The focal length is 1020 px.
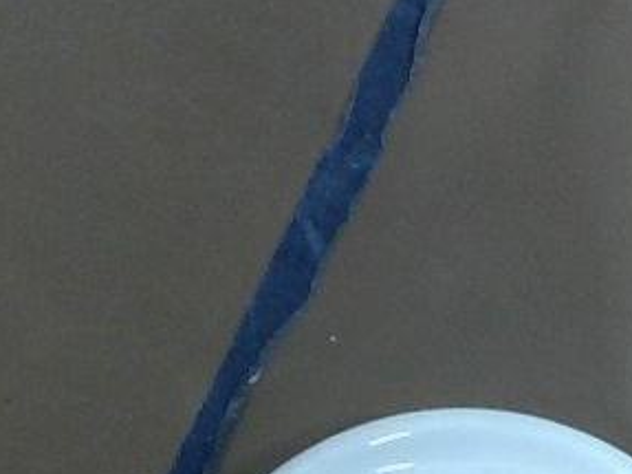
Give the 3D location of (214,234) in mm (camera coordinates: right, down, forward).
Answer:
(-18, 0, 187)

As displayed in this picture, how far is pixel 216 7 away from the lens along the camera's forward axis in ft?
0.613

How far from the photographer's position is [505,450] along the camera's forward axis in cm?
17.0

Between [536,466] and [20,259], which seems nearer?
[536,466]

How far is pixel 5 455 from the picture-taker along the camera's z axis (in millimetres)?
192

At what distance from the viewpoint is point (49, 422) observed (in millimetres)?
191

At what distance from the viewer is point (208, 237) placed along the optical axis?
0.616 feet

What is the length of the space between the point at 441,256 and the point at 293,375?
3.4cm

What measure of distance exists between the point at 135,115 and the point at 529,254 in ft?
0.246

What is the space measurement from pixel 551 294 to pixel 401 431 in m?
0.036

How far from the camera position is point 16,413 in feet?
0.630

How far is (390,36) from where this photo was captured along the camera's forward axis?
18.4 cm

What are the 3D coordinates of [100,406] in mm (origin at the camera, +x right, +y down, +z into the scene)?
(-39, 31, 190)

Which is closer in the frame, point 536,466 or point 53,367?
point 536,466

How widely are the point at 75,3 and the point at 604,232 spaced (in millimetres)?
103

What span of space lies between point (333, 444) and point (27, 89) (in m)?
0.084

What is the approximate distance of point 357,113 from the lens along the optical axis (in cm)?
18.4

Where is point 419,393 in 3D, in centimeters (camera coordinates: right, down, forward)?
(1.9, 2.8, 18.3)

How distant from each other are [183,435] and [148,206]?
0.138 feet

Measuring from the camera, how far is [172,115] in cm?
18.8
